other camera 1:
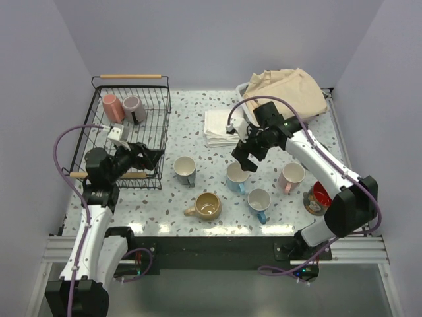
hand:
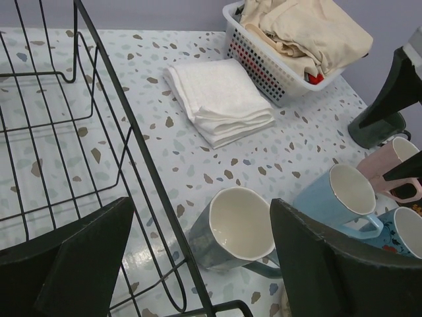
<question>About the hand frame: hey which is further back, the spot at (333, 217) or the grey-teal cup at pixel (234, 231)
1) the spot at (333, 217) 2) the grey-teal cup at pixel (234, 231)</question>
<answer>1</answer>
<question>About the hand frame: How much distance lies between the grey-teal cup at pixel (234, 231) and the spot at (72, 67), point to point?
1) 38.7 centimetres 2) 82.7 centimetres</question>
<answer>1</answer>
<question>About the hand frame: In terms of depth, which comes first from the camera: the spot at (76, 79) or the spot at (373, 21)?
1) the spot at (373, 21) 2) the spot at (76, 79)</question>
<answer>2</answer>
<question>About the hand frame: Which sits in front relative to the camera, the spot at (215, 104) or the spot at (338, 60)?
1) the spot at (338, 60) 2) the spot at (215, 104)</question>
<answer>2</answer>
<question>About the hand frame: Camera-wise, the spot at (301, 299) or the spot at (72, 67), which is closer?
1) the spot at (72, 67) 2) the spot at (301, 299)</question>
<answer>2</answer>
